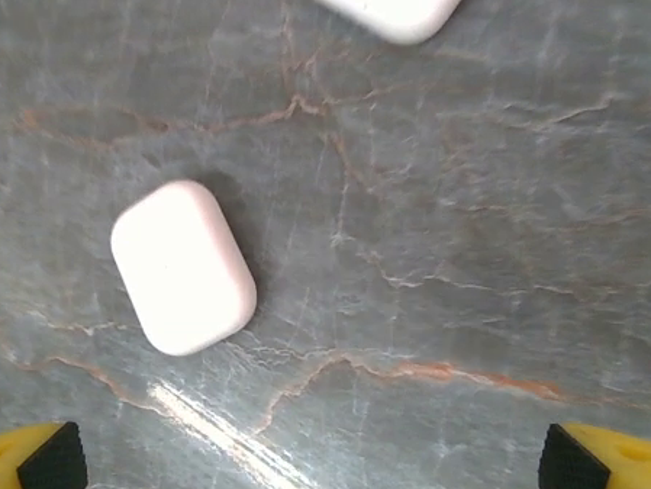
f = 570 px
The depth of the spot at (406, 158) is 8 in.
In the comparison between the spot at (61, 367) and the spot at (50, 460), the closer to the camera is the spot at (50, 460).
The distance between the lens and the spot at (332, 190) is 8 in.
The z-distance from the camera to the spot at (296, 257) is 8 in.
From where the picture was taken, the spot at (273, 388) is about 8 in away.
